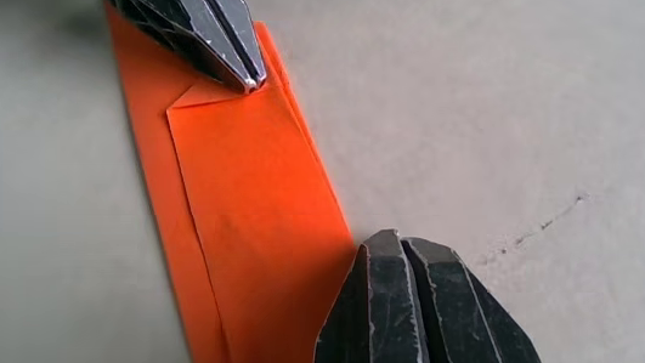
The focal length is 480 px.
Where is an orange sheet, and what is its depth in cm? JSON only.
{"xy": [255, 237], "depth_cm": 10.4}
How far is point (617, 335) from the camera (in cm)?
9.8
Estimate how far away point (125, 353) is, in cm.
9.8
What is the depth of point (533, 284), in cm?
10.4
